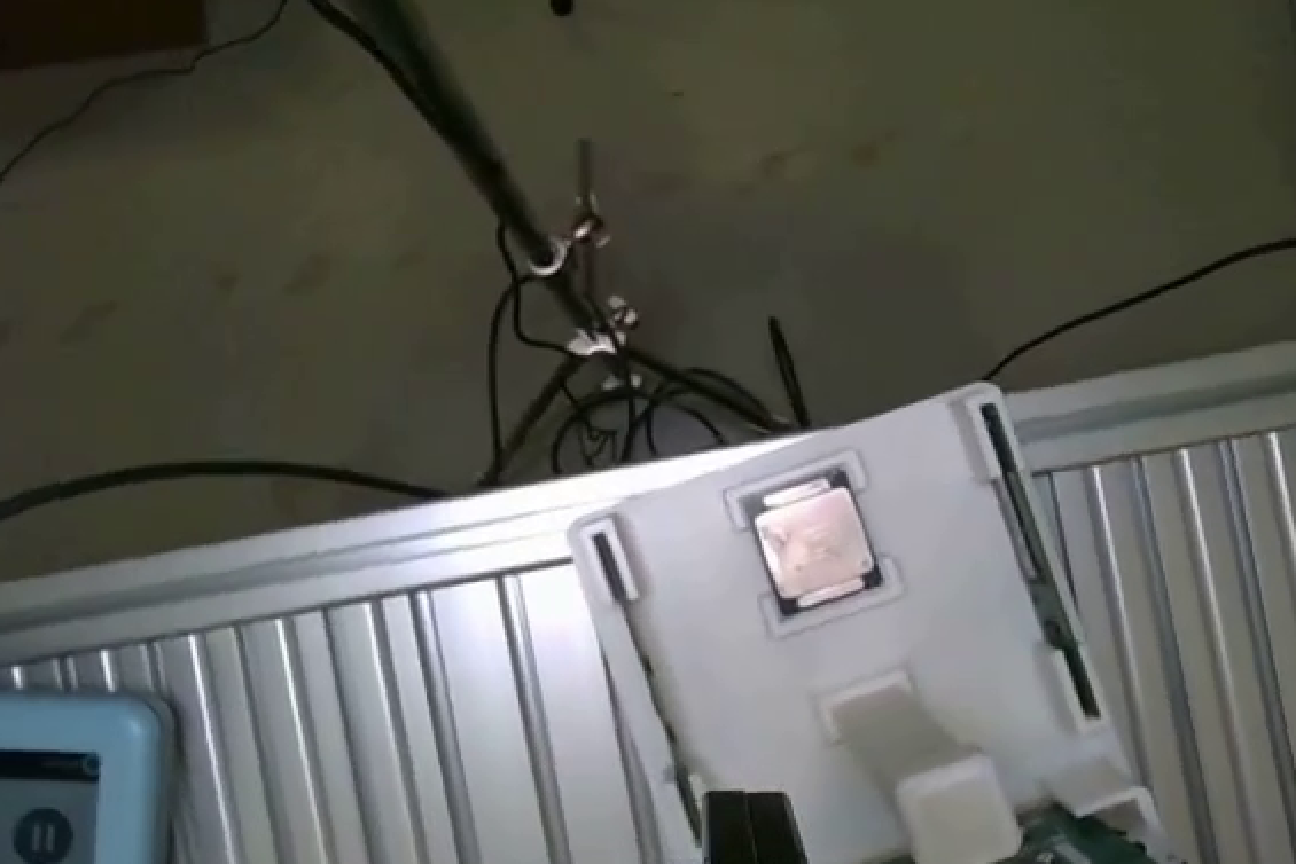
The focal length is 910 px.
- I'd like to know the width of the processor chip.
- Around 43 millimeters
